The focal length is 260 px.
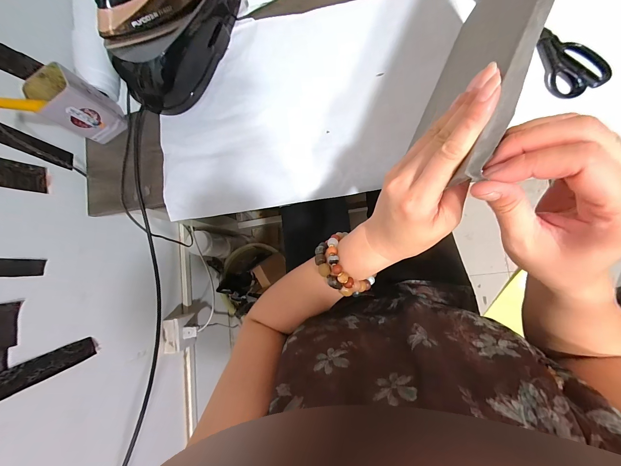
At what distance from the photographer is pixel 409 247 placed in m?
0.24

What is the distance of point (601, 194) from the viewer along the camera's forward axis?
0.442ft

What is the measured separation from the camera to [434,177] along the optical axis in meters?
0.18

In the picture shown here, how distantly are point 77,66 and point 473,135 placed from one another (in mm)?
655

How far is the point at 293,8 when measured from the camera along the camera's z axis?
1.614ft

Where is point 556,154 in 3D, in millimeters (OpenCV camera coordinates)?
(130, -42, 139)

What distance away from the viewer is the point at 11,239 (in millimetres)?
400

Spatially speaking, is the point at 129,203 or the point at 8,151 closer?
the point at 8,151

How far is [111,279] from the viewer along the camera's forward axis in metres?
0.61

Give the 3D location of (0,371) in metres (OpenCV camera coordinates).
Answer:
(-0.444, 0.199, 0.378)

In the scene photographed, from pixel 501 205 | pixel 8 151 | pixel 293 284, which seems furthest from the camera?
pixel 8 151

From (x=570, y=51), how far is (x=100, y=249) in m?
0.97

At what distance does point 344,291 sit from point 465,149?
7.22 inches

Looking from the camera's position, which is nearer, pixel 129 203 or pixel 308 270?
pixel 308 270

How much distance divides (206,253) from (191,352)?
30.2 centimetres

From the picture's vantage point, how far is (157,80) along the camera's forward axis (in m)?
0.44

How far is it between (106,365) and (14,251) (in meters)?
0.27

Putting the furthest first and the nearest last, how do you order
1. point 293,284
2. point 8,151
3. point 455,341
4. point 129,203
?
1. point 129,203
2. point 8,151
3. point 293,284
4. point 455,341

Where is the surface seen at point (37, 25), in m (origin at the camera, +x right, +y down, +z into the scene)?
(-0.459, -0.349, 0.443)

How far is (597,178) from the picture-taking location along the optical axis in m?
0.13

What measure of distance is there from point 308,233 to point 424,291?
0.826 feet

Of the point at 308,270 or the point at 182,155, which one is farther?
the point at 182,155

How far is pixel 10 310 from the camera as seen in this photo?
0.41m
